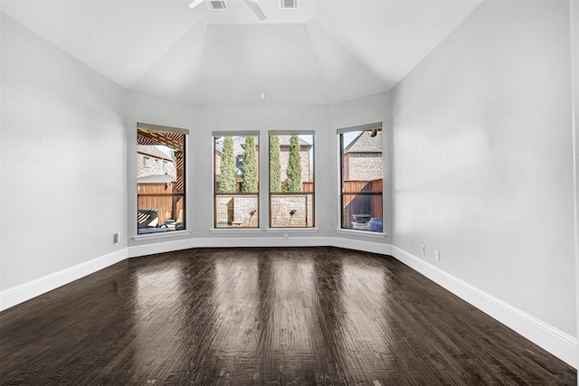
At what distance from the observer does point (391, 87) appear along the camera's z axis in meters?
5.29

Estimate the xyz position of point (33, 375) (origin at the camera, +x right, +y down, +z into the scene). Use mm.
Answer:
(-1496, 1069, 1873)

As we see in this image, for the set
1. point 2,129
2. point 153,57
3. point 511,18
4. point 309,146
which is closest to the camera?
point 511,18

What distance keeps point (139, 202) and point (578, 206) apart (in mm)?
5632

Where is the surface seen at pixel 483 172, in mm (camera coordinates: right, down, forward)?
(1758, -189, 2900)

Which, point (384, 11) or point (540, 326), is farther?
point (384, 11)

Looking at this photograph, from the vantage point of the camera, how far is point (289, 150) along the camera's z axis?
631 cm

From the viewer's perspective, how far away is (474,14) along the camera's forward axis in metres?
3.05

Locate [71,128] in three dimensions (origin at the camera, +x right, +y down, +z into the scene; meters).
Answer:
(-2.71, -0.80, 3.97)

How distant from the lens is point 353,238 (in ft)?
19.4

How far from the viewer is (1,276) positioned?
3.00 m

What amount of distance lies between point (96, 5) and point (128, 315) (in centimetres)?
335

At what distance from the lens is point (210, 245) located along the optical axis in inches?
244

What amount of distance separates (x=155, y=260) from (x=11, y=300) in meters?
2.06

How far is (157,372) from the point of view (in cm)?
189

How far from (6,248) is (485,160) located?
455 centimetres

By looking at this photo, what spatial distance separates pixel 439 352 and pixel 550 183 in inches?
54.1

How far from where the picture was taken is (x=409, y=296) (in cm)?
329

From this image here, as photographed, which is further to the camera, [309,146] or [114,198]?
[309,146]

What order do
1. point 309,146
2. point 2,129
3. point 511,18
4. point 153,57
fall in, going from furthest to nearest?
point 309,146, point 153,57, point 2,129, point 511,18

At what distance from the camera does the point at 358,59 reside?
5.00m

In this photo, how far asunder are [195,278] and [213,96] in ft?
11.6

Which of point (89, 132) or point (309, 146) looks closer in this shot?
point (89, 132)
